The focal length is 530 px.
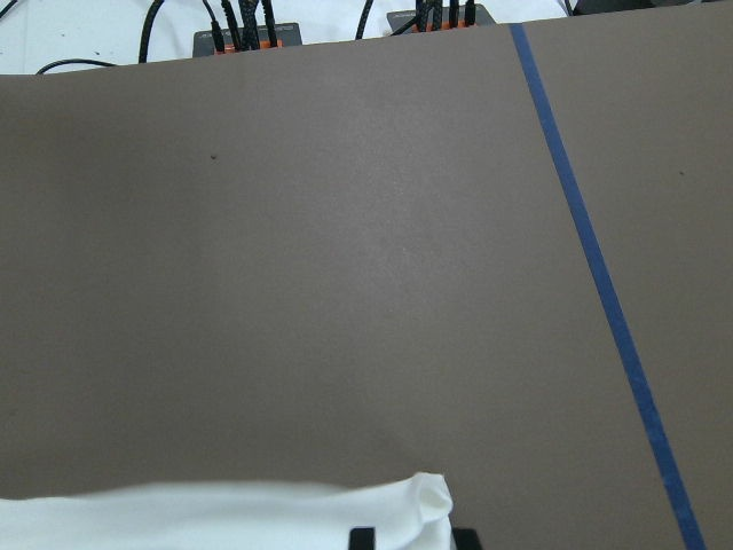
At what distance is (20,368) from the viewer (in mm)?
275

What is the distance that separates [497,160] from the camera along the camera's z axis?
0.34 metres

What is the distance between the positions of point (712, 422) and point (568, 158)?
17.2 cm

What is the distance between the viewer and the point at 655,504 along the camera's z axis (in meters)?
0.27

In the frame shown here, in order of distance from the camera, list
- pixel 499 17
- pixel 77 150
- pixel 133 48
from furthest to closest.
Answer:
pixel 499 17 > pixel 133 48 > pixel 77 150

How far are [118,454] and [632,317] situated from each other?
0.931ft

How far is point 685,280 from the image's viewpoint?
31.0 cm

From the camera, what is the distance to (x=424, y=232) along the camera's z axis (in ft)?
1.03

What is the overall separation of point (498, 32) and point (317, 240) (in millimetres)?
204

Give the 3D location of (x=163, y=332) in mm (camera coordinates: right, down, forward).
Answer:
(-110, 32, 285)

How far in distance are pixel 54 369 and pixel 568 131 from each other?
0.33 meters

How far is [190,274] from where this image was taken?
0.30 metres

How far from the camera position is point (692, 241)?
1.049 ft

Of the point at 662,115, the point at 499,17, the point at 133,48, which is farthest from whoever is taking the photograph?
the point at 499,17

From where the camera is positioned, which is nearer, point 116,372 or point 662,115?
point 116,372

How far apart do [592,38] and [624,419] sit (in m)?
0.26

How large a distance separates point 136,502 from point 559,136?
32.0 cm

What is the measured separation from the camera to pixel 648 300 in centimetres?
30.5

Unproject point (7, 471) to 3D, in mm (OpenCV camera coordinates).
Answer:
(-176, 97, 257)

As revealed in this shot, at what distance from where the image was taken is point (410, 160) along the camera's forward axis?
332mm

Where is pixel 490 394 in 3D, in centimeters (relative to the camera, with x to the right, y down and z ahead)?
(6.5, 6.4, 28.1)

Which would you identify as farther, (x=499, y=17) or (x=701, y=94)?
(x=499, y=17)

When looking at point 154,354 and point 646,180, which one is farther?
point 646,180
